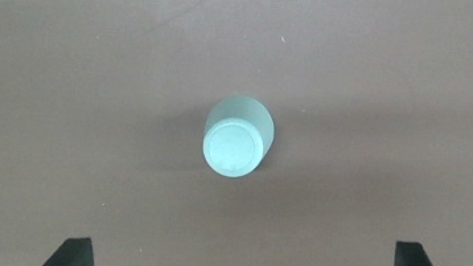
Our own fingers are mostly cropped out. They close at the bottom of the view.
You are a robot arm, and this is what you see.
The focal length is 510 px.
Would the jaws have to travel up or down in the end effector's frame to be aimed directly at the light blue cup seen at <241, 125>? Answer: down
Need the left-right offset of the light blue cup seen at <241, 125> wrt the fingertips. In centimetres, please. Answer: left: 2.5
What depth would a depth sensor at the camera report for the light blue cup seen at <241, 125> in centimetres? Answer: 47.3
